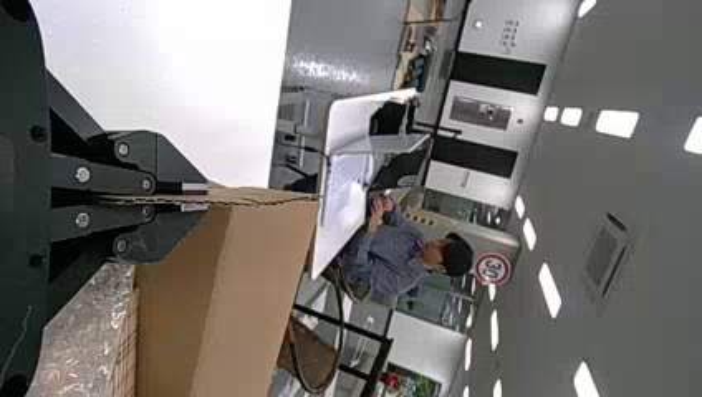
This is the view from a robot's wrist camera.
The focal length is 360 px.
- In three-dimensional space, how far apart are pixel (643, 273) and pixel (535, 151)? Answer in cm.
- 609.2 cm
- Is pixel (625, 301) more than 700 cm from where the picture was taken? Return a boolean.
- false
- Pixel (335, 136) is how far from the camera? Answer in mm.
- 1079 mm
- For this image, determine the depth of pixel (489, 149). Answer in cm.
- 922.1 cm
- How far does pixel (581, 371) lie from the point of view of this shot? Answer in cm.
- 352.2 cm
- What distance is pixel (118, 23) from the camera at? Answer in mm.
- 292 mm
